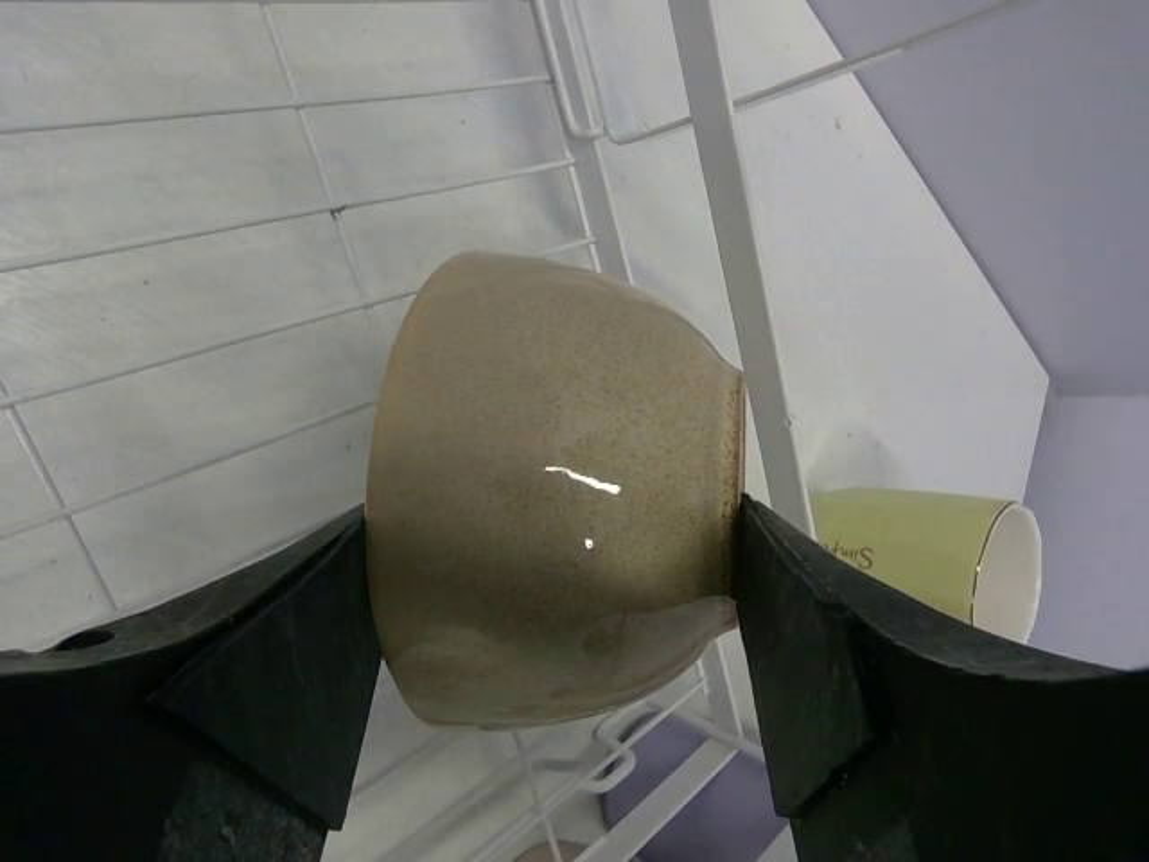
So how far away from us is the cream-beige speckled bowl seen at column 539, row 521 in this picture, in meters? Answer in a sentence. From the viewpoint of this photo, the cream-beige speckled bowl seen at column 539, row 521 is 0.121 meters away.
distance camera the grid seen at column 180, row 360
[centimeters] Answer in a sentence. The grid seen at column 180, row 360 has a depth from the camera of 20.5 centimeters.
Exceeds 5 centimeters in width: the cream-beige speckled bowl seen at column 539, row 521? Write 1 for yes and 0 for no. 1
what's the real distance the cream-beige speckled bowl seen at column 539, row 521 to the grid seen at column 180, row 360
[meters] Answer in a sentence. From the cream-beige speckled bowl seen at column 539, row 521 to the grid seen at column 180, row 360 it is 0.144 meters.
